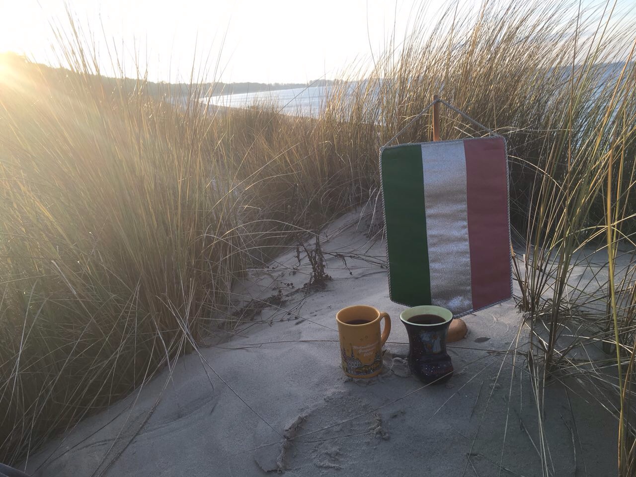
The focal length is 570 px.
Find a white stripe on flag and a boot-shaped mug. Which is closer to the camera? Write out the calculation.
White stripe on flag: at (447, 224), depth ~ 82.9 cm
Boot-shaped mug: at (428, 342), depth ~ 74.3 cm
Depths: 74.3 < 82.9
Closer to the camera: boot-shaped mug
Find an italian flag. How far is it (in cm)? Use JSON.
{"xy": [447, 222], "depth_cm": 82.9}
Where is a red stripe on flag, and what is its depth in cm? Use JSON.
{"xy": [488, 220], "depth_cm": 83.2}
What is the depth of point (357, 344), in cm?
76.2
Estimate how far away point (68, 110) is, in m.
0.861
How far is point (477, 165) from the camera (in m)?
0.816
